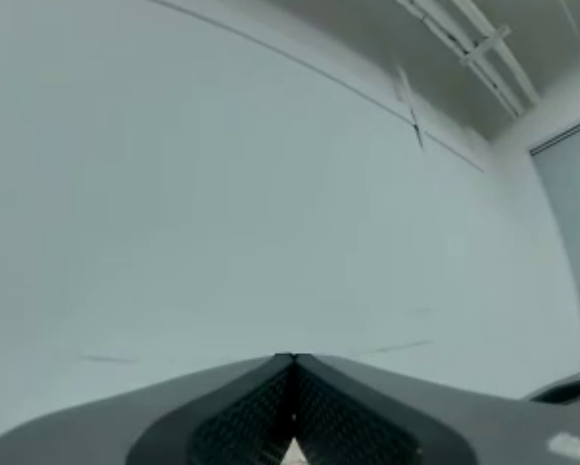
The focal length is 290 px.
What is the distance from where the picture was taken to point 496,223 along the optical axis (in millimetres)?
1623

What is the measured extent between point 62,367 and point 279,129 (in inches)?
31.50

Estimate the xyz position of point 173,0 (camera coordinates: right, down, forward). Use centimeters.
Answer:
(-40.3, -80.0, 79.4)

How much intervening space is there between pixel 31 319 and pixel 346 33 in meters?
1.87

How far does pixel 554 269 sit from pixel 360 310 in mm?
1939

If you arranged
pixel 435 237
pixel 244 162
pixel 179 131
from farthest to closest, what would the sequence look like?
pixel 435 237 > pixel 244 162 > pixel 179 131

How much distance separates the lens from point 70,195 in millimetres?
490

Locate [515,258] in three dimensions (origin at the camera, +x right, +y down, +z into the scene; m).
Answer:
(1.498, 0.184, 1.649)

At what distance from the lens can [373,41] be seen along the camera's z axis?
1.63m

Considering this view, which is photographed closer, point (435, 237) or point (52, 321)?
point (52, 321)

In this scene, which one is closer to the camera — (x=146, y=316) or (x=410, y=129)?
(x=146, y=316)

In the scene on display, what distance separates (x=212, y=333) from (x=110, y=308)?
20.4cm

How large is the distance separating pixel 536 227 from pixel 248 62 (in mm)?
2312

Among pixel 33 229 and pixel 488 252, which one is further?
pixel 488 252

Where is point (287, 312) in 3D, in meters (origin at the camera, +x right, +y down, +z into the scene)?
(-0.007, 0.189, 0.673)

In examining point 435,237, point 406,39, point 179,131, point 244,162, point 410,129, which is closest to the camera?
point 179,131

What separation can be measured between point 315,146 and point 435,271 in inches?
26.03

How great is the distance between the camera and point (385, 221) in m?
0.98

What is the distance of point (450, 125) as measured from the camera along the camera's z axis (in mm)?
1733

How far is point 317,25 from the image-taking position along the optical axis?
133.2cm

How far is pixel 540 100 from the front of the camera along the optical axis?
1.83m

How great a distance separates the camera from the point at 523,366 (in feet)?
4.22

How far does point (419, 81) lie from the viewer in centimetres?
179.9
